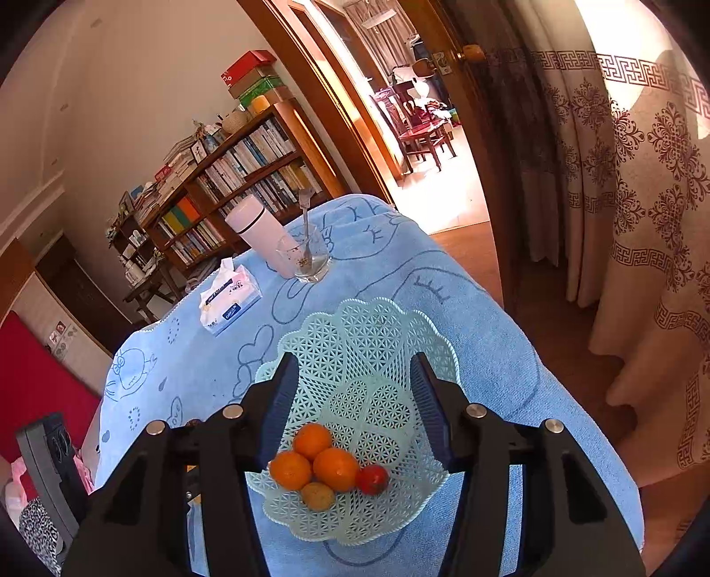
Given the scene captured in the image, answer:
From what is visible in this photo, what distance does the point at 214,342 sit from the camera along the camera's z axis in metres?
0.462

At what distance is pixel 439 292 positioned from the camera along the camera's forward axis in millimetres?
269

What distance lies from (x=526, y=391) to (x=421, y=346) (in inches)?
3.79

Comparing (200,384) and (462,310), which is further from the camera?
(200,384)

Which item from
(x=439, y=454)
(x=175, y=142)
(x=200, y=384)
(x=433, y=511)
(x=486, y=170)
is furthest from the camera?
(x=175, y=142)

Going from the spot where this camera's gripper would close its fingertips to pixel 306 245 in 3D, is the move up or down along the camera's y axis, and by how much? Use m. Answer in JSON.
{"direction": "up", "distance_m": 0.105}

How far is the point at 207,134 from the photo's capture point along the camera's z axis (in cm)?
118.3

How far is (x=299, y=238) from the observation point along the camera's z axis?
44.9cm

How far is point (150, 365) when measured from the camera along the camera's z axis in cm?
54.7

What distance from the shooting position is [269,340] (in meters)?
0.390

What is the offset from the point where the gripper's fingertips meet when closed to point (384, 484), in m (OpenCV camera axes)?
(0.024, 0.113, 0.043)

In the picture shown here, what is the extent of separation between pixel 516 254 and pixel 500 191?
0.334 meters

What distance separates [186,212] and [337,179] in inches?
46.19

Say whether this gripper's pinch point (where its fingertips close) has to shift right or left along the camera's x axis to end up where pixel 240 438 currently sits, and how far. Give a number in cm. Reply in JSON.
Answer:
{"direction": "left", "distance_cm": 3.4}

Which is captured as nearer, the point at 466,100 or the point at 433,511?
the point at 433,511

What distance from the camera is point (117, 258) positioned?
236.7cm

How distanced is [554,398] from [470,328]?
0.323ft

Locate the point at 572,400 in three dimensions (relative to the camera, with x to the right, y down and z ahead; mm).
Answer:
(165, 82, 142)

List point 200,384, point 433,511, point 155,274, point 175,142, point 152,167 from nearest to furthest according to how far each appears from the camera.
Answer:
point 433,511
point 200,384
point 175,142
point 152,167
point 155,274

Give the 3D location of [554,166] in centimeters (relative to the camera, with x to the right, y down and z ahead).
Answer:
(69.4, -42.6, 67.2)

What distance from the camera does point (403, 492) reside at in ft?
0.516

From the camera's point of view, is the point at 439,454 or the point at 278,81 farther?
the point at 278,81

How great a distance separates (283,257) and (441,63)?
0.541 metres

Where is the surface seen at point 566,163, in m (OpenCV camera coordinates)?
(0.575, -0.342, 0.501)

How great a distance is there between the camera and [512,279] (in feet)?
2.738

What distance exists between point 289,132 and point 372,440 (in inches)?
48.85

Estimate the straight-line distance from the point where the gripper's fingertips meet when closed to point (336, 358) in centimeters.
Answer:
15.8
